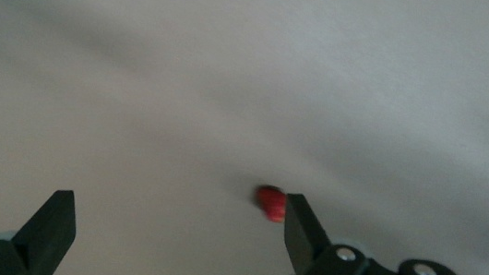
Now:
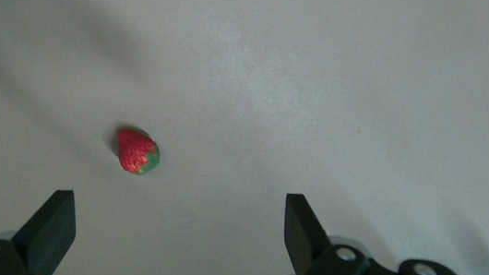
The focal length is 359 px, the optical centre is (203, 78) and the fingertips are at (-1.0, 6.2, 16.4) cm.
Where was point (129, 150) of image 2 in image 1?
[272, 206]
